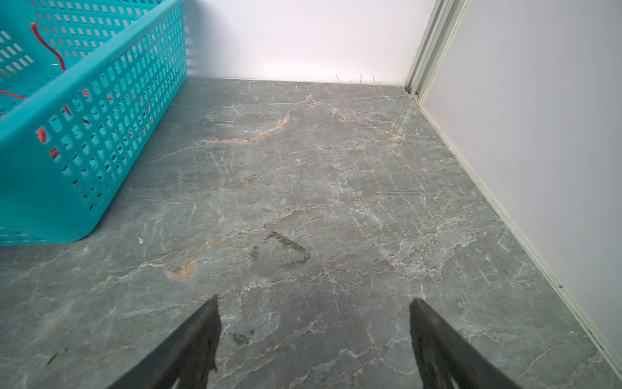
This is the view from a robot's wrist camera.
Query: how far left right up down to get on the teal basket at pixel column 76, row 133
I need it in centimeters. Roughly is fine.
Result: 16 centimeters to the left, 5 centimeters up.
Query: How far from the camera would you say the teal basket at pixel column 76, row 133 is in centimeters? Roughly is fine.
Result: Around 15 centimeters.
